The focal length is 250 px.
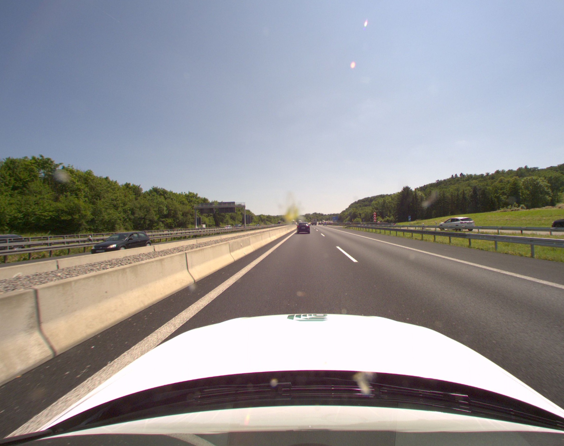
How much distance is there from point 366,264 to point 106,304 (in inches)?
286

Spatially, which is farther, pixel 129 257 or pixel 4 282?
pixel 129 257

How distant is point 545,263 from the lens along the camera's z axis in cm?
749

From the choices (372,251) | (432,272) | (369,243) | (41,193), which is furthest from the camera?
(41,193)

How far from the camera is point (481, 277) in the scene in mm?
5914

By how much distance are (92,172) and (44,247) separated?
4374 centimetres

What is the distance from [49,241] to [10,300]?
70.5 feet

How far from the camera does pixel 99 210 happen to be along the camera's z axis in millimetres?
49312

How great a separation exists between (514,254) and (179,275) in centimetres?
1299

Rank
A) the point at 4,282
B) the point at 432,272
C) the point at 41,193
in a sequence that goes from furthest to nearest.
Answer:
the point at 41,193, the point at 432,272, the point at 4,282

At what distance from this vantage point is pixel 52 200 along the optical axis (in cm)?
4369

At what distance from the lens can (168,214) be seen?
244 feet

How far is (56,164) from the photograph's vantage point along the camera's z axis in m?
46.0

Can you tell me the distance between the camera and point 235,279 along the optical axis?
6838 millimetres

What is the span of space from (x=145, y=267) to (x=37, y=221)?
156ft

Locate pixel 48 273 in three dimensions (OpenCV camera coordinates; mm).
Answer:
(-4636, 1005, 5405)

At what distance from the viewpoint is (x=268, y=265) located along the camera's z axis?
887cm

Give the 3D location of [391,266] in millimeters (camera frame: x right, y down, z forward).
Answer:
(3724, 1436, 7982)

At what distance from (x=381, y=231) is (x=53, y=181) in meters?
54.6

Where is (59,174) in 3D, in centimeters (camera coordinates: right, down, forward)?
(-3882, -839, 4731)

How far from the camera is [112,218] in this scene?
172 ft

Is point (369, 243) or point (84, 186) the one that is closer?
point (369, 243)

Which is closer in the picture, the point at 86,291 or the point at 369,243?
the point at 86,291
